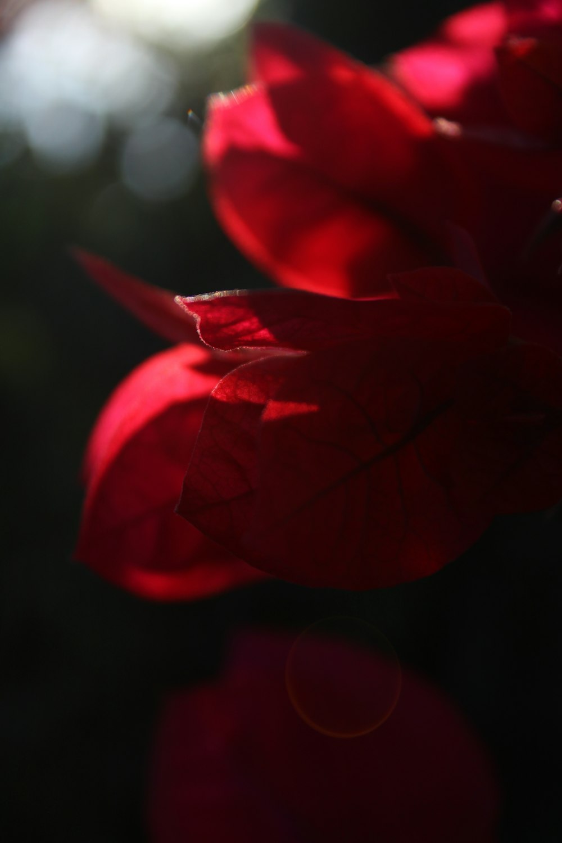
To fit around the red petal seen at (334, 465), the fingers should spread 2.4 cm.
